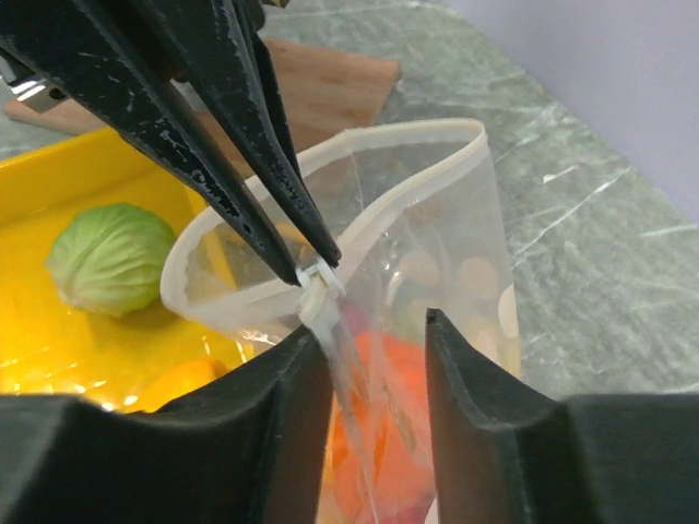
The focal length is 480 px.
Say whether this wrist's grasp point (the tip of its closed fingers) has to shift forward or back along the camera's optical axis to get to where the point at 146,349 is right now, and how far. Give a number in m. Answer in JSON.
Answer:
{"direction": "forward", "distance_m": 0.284}

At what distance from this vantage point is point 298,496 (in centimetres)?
9.8

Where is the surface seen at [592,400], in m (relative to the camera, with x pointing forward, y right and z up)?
(0.032, 0.017, -0.010)

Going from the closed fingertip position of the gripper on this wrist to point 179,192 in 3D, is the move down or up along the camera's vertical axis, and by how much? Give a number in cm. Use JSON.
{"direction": "up", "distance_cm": 9.2}

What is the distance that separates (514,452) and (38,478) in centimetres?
3.8

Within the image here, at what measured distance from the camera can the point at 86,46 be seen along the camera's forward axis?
10.0 centimetres

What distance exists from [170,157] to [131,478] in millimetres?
85

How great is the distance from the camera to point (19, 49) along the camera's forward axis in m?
0.097

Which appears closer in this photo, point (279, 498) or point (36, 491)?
point (36, 491)

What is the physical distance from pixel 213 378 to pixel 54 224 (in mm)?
300

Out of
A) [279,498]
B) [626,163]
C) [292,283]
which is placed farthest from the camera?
[626,163]

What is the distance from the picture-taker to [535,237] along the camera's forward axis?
45.5 cm

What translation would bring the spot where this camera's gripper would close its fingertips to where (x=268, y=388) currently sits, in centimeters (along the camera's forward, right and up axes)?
(-6.3, -2.4, -0.4)

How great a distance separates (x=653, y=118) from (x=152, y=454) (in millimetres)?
538

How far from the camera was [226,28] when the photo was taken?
10.7 cm

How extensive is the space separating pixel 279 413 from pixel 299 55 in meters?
0.619

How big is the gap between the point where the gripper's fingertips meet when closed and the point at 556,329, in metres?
0.310

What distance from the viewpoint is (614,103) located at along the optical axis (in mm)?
482

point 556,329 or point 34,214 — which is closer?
point 556,329

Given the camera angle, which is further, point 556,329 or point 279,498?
point 556,329

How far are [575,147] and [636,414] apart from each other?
554 mm

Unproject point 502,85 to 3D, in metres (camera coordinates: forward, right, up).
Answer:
(0.577, 0.193, 0.222)

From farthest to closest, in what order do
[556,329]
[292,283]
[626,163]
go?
[626,163] > [556,329] > [292,283]

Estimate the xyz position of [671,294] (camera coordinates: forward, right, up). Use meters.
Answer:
(0.407, 0.297, -0.030)

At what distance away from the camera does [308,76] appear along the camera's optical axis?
599mm

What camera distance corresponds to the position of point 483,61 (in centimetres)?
60.5

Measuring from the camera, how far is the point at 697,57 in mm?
379
